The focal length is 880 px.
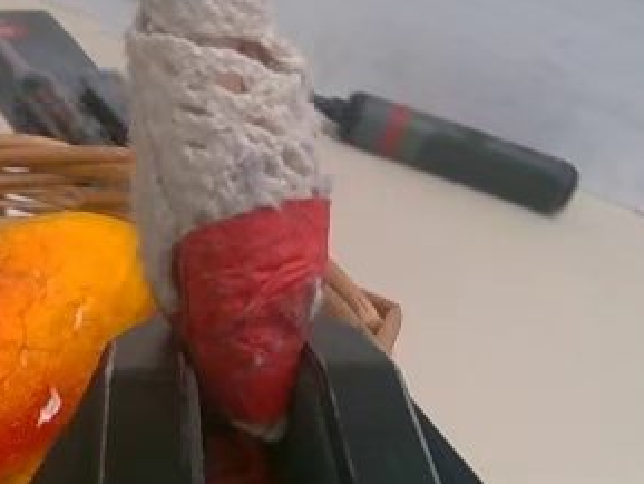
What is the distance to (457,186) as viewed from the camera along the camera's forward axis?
646mm

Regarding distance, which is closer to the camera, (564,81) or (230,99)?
(230,99)

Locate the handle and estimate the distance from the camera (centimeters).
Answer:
[244,284], 7.7 centimeters

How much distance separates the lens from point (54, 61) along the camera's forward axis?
598 millimetres

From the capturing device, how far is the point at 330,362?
0.255ft

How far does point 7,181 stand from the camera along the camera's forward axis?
26.7 centimetres

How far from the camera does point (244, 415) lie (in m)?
0.078

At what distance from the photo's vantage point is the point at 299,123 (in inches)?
3.17

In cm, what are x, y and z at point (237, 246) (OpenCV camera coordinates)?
(-0.8, 0.0, 7.7)

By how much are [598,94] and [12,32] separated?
41.1 cm

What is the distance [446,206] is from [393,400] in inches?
21.65

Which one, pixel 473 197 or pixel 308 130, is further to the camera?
pixel 473 197

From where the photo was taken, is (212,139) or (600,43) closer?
(212,139)

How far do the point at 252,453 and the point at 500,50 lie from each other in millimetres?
589

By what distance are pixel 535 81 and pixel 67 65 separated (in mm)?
322

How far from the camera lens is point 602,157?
0.659 meters

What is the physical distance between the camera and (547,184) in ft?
2.040

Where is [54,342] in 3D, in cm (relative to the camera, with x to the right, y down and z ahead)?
(-5.7, 2.1, 18.1)
